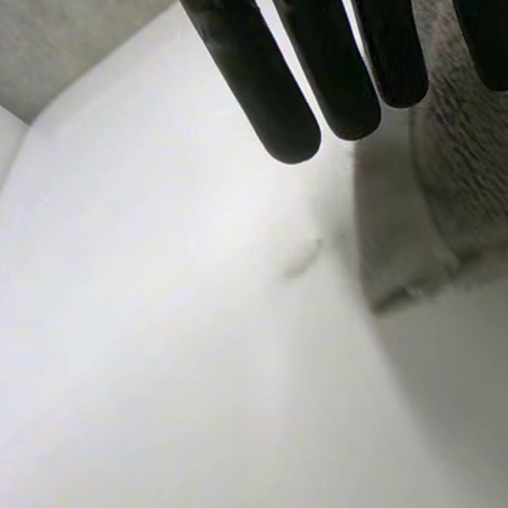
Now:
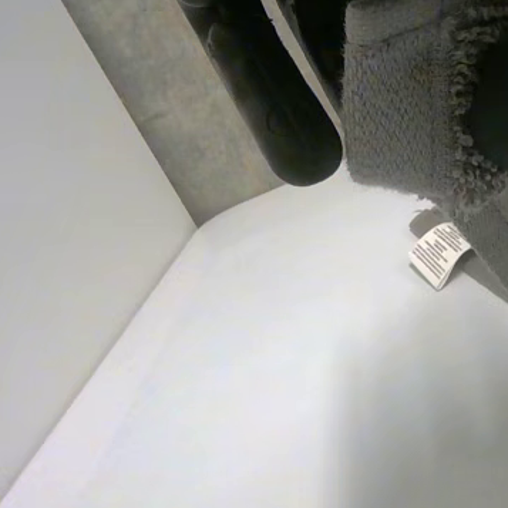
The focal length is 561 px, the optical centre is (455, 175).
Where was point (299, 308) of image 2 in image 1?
[142, 143]
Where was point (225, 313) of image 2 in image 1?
[74, 177]
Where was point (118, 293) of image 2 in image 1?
out of view
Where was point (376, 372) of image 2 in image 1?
[218, 158]
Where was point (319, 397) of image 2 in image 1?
[172, 197]
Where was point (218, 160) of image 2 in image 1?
[19, 46]
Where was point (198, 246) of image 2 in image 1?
[34, 139]
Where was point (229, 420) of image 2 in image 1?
[97, 248]
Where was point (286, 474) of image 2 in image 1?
[154, 259]
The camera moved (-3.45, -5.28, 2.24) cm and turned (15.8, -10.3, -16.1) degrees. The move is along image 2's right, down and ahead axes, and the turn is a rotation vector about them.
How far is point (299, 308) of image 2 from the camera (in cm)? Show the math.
In image 1: (142, 143)
Lens distortion: small
Without the rotation = (142, 143) rotated by (-15.8, 10.3, 16.1) degrees = (260, 228)
Disparity in y = 228 − 308 = -80 px
Pixels from centre = 228 − 175 = 53 px
Depth = (focal length × move down − pixels from centre × move ahead) / disparity = (561 × (-5.28) − 53 × 2.24) / (-80) = (-2962.08 − 118.72) / (-80) = -3080.8 / (-80) = 38.5 cm
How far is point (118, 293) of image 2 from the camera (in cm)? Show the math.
In image 1: out of view, so can't triangulate
Depth by eye ≈ 48.9 cm
